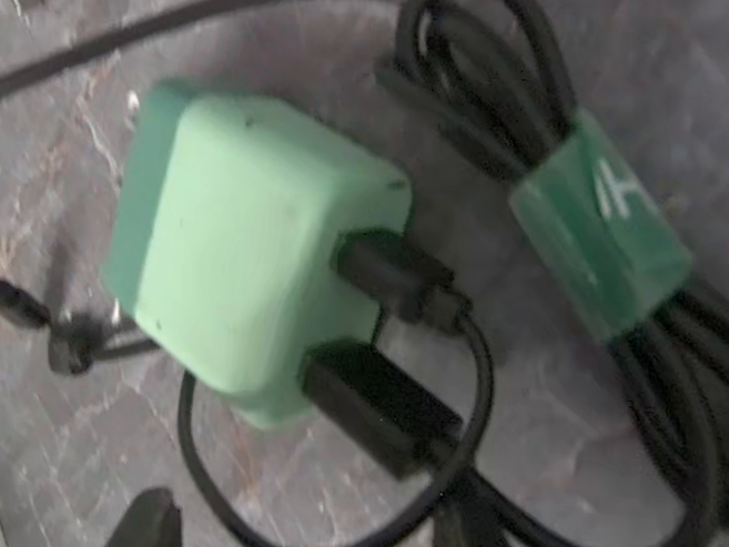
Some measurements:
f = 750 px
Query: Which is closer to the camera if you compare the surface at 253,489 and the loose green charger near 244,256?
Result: The loose green charger near 244,256.
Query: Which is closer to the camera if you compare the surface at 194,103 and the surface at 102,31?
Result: The surface at 194,103.
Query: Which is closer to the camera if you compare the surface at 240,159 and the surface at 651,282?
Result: The surface at 651,282.
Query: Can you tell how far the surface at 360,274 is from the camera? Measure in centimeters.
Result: Approximately 11.5 cm.
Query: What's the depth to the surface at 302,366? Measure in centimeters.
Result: Approximately 12.2 cm.
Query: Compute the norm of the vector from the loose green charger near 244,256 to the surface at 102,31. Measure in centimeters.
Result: Approximately 8.8 cm.
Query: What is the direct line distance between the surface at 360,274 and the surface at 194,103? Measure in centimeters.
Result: Approximately 3.9 cm.
